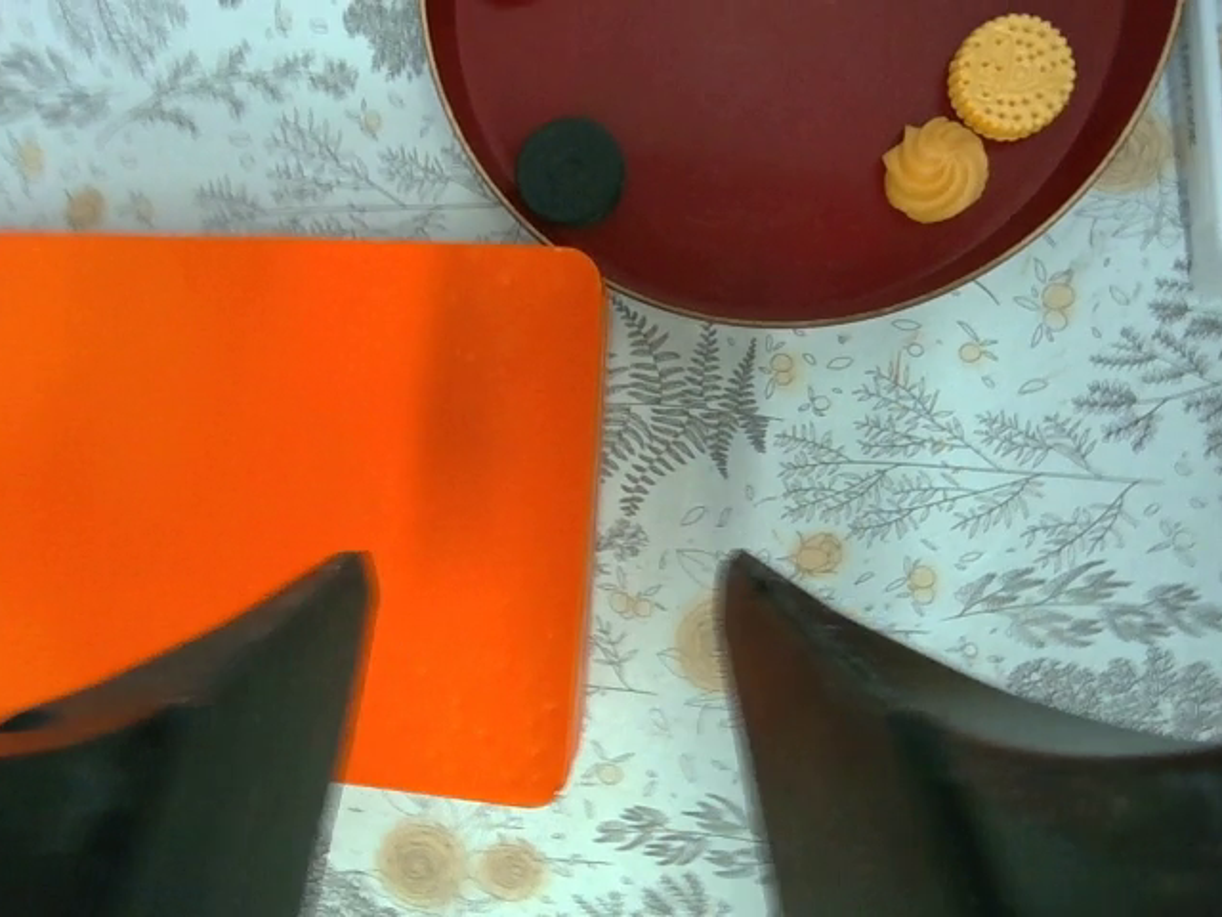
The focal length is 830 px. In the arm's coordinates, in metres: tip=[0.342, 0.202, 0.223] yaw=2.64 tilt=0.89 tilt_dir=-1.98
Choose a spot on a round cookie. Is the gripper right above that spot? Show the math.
Round cookie: at (1011, 71)
Spot straight below the gripper: (590, 524)
Offset right in the picture ~ 0.168 m
Offset up in the picture ~ 0.181 m
Picture right, in the arm's axes = (cos(yaw), sin(yaw)) = (cos(2.64), sin(2.64)) = (-0.877, 0.481)
Picture up, in the arm's axes = (-sin(yaw), cos(yaw)) = (-0.481, -0.877)
Move = offset right * picture right + offset up * picture up = 0.168 * (-0.877, 0.481) + 0.181 * (-0.481, -0.877) = (-0.234, -0.078) m
Goal = tip + move = (0.342, 0.202) + (-0.234, -0.078) = (0.108, 0.124) m
Length of the move = sqrt((-0.234)**2 + (-0.078)**2) = 0.247 m
Lined up (within 0.02 m)? 0.247 >= 0.02, so no
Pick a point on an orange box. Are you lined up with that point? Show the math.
Orange box: at (140, 419)
Spot straight below the gripper: (590, 524)
Offset right in the picture ~ -0.171 m
Offset up in the picture ~ 0.040 m
Picture right, in the arm's axes = (cos(yaw), sin(yaw)) = (cos(2.64), sin(2.64)) = (-0.877, 0.481)
Picture up, in the arm's axes = (-sin(yaw), cos(yaw)) = (-0.481, -0.877)
Move = offset right * picture right + offset up * picture up = -0.171 * (-0.877, 0.481) + 0.040 * (-0.481, -0.877) = (0.131, -0.117) m
Goal = tip + move = (0.342, 0.202) + (0.131, -0.117) = (0.473, 0.085) m
Length of the move = sqrt(0.131**2 + (-0.117)**2) = 0.176 m
Lined up (within 0.02 m)? 0.176 >= 0.02, so no
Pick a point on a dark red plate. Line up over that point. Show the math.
Dark red plate: at (753, 94)
Spot straight below the gripper: (590, 524)
Offset right in the picture ~ 0.066 m
Offset up in the picture ~ 0.182 m
Picture right, in the arm's axes = (cos(yaw), sin(yaw)) = (cos(2.64), sin(2.64)) = (-0.877, 0.481)
Picture up, in the arm's axes = (-sin(yaw), cos(yaw)) = (-0.481, -0.877)
Move = offset right * picture right + offset up * picture up = 0.066 * (-0.877, 0.481) + 0.182 * (-0.481, -0.877) = (-0.145, -0.128) m
Goal = tip + move = (0.342, 0.202) + (-0.145, -0.128) = (0.197, 0.074) m
Length of the move = sqrt((-0.145)**2 + (-0.128)**2) = 0.193 m
Lined up to begin with (within 0.02 m)? 0.193 >= 0.02, so no
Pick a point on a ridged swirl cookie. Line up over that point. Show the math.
Ridged swirl cookie: at (938, 157)
Spot straight below the gripper: (590, 524)
Offset right in the picture ~ 0.139 m
Offset up in the picture ~ 0.147 m
Picture right, in the arm's axes = (cos(yaw), sin(yaw)) = (cos(2.64), sin(2.64)) = (-0.877, 0.481)
Picture up, in the arm's axes = (-sin(yaw), cos(yaw)) = (-0.481, -0.877)
Move = offset right * picture right + offset up * picture up = 0.139 * (-0.877, 0.481) + 0.147 * (-0.481, -0.877) = (-0.193, -0.062) m
Goal = tip + move = (0.342, 0.202) + (-0.193, -0.062) = (0.149, 0.140) m
Length of the move = sqrt((-0.193)**2 + (-0.062)**2) = 0.203 m
Lined up to begin with (within 0.02 m)? 0.203 >= 0.02, so no
